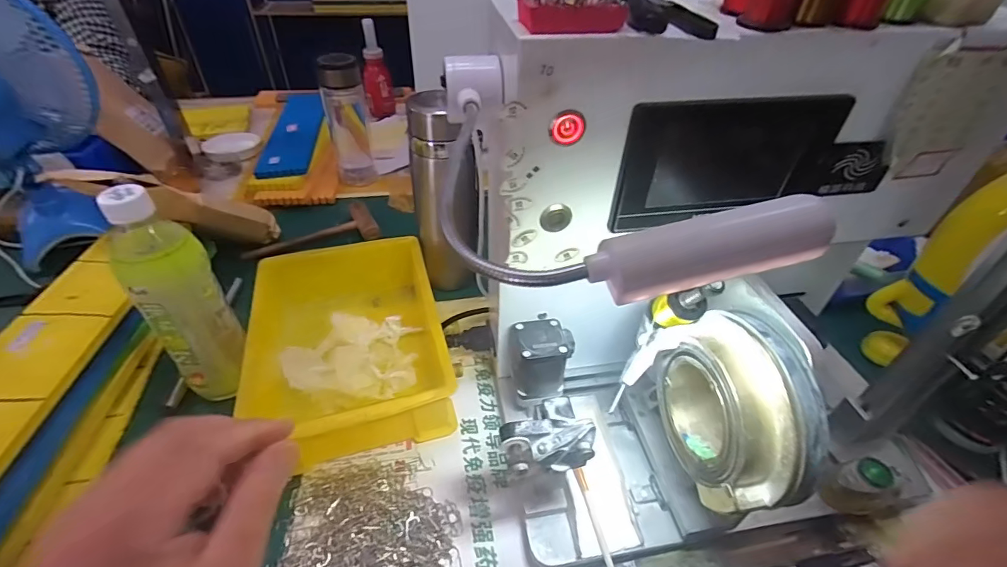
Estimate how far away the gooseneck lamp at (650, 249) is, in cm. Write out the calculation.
Edge pixels: (451, 99), (837, 224)
Physical size ≈ 19.2 cm
Apparent size = √((837 − 451)² + (224 − 99)²) = 406 px
Focal length ≈ 450 px
Distance = focal length × physical size ÷ apparent size = 450 × 19.2 ÷ 406 = 21.3 cm
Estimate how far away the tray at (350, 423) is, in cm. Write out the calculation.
Edge pixels: (339, 245), (339, 458)
Physical size ≈ 22.0 cm
Apparent size = 458 − 245 = 213 px
Distance = focal length × physical size ÷ apparent size = 450 × 22.0 ÷ 213 = 46.5 cm
